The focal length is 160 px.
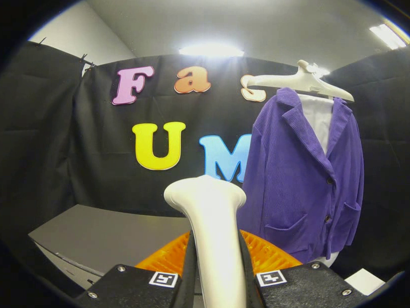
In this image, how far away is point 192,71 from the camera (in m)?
0.890

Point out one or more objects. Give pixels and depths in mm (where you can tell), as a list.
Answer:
- garment steamer [212, 242]: 105 mm
- purple jacket [302, 176]: 304 mm
- grey table [101, 231]: 340 mm
- white garment [318, 115]: 320 mm
- white hanger [299, 81]

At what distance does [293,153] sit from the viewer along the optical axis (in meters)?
0.308

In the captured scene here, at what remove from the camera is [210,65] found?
90.0 cm

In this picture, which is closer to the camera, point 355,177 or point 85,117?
point 355,177

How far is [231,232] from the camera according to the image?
11.5 centimetres

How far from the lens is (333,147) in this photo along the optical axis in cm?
28.4

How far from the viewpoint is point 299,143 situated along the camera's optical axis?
1.010ft

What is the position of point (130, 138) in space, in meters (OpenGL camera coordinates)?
(-0.403, 0.101, -0.834)

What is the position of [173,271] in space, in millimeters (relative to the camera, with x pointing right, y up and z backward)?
(-20, -78, -71)

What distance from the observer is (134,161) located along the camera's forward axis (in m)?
0.832

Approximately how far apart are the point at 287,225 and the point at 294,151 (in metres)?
0.188

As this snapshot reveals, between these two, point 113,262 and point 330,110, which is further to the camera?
point 330,110

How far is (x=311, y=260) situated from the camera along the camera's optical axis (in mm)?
264

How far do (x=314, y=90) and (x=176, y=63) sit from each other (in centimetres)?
85.2

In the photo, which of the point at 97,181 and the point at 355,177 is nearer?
the point at 355,177

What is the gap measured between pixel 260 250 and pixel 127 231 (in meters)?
0.393

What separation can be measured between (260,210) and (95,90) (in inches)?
43.33
